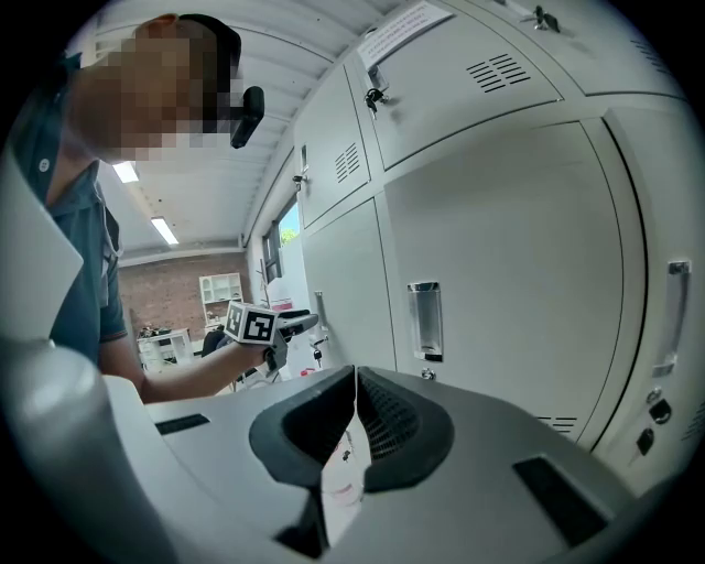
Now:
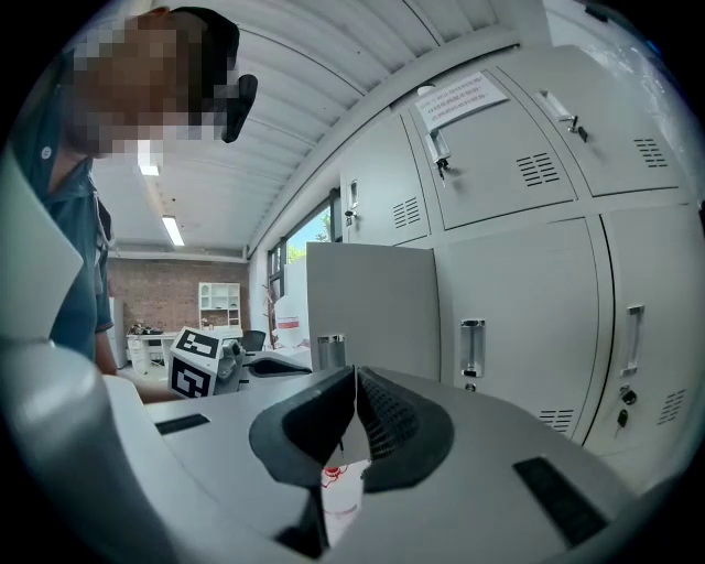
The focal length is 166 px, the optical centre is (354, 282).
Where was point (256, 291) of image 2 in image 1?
[254, 278]
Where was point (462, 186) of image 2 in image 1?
[400, 115]
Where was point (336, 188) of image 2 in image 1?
hidden
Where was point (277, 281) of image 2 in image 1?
[273, 265]
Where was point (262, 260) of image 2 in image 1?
[257, 246]
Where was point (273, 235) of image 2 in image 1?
[264, 219]
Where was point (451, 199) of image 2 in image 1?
[389, 133]
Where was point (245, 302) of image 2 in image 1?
[246, 290]
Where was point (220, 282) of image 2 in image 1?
[220, 274]
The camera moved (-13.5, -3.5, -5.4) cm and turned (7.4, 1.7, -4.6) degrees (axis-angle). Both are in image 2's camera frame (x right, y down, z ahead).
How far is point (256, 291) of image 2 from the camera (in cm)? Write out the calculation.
Match in image 1: (254, 278)
Lens distortion: too large to triangulate
Depth by eye ≈ 346.5 cm
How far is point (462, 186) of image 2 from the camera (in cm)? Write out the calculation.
Match in image 1: (400, 115)
Lens distortion: too large to triangulate
Depth by eye ≈ 28.4 cm
